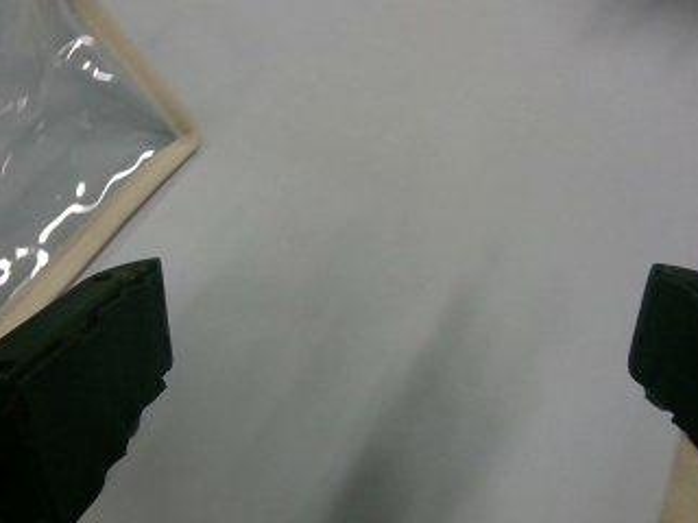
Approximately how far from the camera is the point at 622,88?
0.26 m

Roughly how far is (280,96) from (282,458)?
0.555 ft

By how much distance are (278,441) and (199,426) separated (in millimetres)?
27

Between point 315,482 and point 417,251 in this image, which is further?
point 417,251

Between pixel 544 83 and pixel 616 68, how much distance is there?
0.160ft

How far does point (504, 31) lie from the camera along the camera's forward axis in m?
0.28

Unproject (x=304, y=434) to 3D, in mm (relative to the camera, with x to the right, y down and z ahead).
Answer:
(-15, 59, 162)

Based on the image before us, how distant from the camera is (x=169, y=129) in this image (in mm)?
213

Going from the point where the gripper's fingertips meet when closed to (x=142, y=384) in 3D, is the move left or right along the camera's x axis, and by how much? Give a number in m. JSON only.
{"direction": "left", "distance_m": 0.046}

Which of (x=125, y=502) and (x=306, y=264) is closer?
(x=125, y=502)

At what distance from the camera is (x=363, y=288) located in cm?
19.0

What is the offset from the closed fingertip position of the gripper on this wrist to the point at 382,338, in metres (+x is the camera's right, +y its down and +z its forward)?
(0.001, 0.027, 0.069)

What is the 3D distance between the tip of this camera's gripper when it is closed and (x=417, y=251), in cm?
9.1

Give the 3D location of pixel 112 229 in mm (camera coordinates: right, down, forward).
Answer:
(-94, -13, 189)

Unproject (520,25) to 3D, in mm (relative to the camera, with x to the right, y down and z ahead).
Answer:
(102, -141, 280)

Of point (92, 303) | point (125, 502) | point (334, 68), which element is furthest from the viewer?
point (334, 68)

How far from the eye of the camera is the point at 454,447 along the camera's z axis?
0.16 meters

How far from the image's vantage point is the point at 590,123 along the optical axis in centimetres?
24.4

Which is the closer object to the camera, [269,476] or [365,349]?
[269,476]

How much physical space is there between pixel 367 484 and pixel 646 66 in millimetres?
275

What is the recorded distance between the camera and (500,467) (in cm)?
16.2

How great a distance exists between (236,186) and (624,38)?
0.25 m

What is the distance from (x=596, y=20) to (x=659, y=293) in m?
0.28

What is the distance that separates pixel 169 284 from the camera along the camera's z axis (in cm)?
18.5

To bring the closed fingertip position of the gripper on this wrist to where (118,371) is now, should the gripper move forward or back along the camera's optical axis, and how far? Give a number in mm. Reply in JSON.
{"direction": "back", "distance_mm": 38}

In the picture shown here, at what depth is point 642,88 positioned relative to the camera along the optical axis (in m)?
0.26

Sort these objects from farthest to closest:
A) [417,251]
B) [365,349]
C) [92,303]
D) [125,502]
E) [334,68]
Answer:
[334,68]
[417,251]
[365,349]
[125,502]
[92,303]
